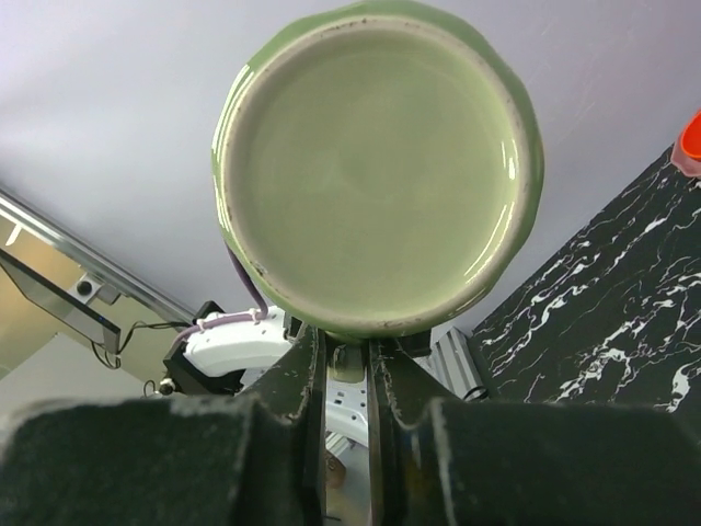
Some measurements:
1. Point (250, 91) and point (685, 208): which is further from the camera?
point (685, 208)
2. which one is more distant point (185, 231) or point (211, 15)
point (185, 231)
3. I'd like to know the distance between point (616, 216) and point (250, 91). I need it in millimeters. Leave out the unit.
679
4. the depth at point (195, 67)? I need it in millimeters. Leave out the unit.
631
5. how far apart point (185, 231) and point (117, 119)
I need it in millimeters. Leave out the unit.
200
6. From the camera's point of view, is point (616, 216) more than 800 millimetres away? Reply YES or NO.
NO
